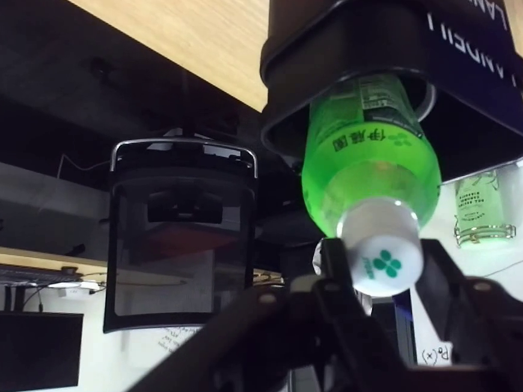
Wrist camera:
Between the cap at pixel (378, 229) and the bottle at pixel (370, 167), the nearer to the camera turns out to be the cap.
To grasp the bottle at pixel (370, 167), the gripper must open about 6.0 centimeters.
